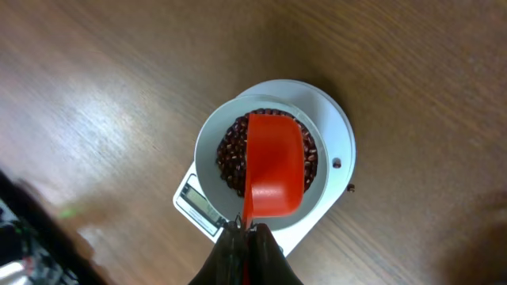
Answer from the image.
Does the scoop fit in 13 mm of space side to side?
no
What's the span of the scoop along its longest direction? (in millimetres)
50 mm
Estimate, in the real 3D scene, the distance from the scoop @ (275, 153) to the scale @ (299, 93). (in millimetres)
142 mm
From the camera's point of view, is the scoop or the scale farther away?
the scale
